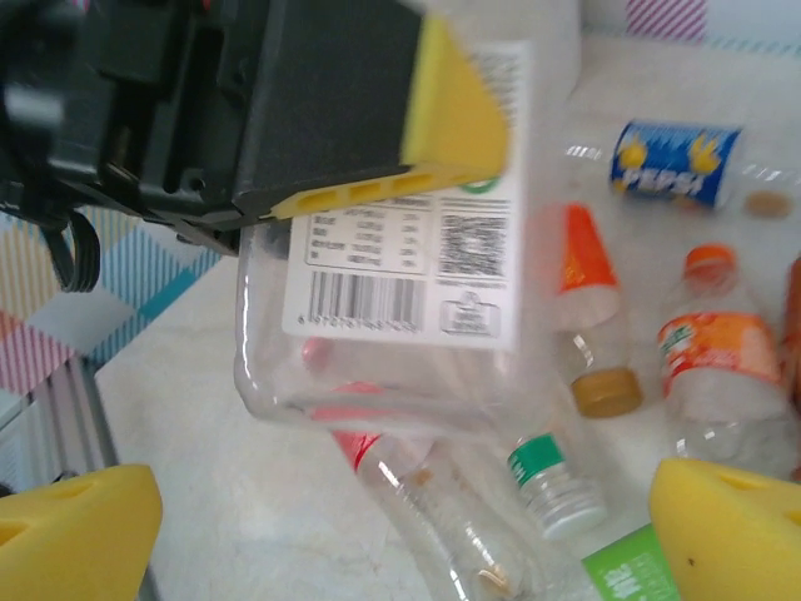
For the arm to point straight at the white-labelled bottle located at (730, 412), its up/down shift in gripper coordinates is 8.8 centimetres down.
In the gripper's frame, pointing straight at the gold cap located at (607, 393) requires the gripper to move down.
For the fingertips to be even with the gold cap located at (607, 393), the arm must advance 17.0 centimetres.
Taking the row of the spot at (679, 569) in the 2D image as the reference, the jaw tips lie above it.
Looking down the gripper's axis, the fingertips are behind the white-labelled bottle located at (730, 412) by 13.1 centimetres.
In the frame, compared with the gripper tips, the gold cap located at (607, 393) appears higher.
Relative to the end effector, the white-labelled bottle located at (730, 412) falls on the right.
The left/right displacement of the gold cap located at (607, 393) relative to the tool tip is 12.4 centimetres to the right.
